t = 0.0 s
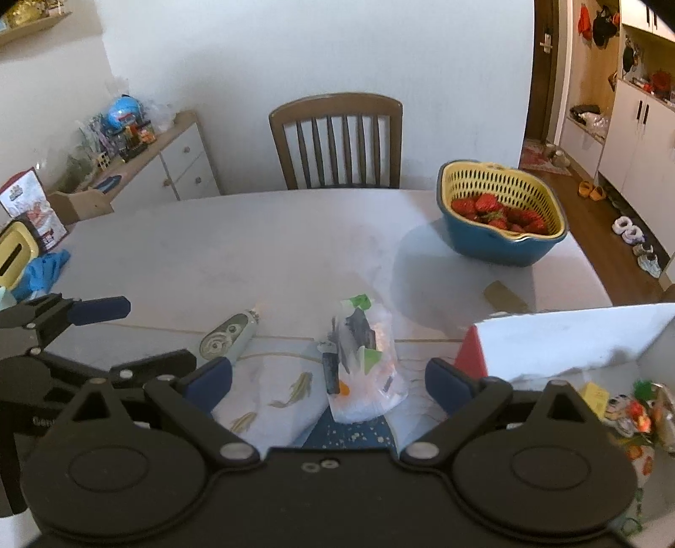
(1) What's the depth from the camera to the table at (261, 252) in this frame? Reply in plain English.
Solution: 44.9 cm, roughly.
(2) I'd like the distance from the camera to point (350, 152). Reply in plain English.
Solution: 112.1 cm or so.
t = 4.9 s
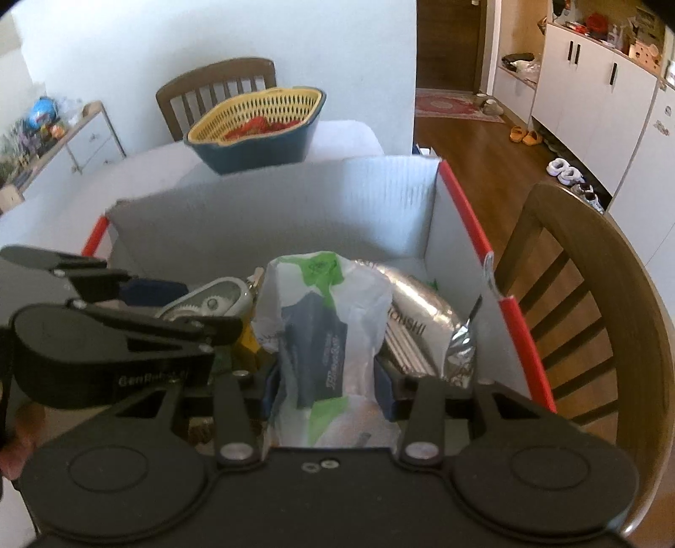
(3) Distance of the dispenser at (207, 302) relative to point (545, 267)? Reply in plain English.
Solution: They're about 137.3 cm apart.
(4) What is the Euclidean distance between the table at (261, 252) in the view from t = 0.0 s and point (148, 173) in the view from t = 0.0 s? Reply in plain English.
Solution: I get 66.6 cm.
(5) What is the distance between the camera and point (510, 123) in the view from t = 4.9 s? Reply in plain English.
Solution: Roughly 201.4 cm.
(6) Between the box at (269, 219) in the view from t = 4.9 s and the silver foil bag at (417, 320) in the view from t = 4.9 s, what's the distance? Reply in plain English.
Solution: 14.4 cm or so.
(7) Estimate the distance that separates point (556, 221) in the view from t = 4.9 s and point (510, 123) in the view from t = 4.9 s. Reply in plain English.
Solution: That's roughly 241.1 cm.
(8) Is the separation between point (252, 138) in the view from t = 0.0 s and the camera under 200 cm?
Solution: yes
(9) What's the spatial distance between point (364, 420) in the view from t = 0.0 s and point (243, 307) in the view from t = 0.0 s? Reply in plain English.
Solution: 20.7 cm
